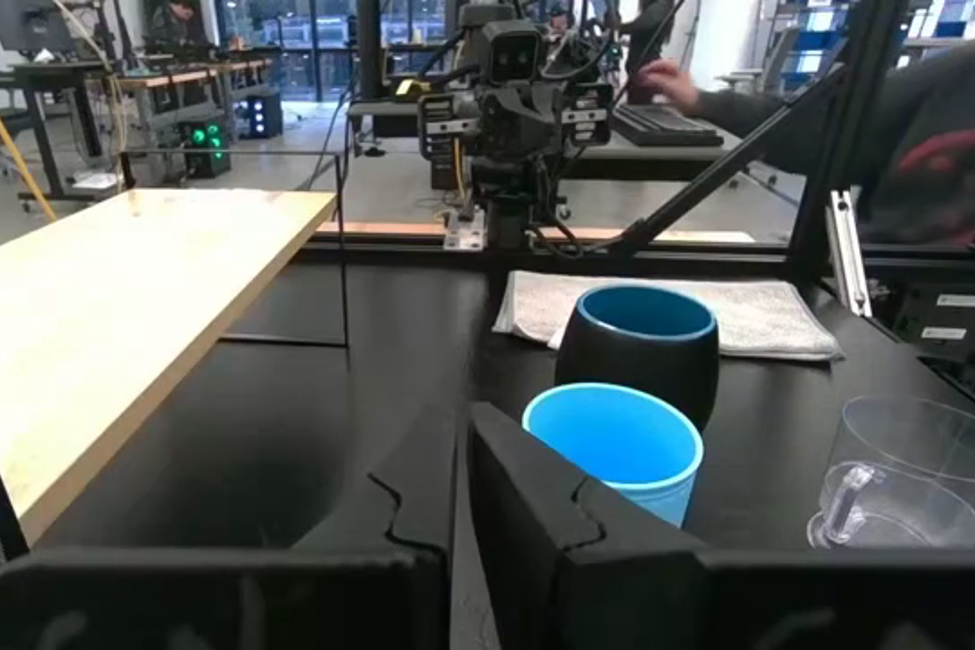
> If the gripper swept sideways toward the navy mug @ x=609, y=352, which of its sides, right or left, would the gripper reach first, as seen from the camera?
left
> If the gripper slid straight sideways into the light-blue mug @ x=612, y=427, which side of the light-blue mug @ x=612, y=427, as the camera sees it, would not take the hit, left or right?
right
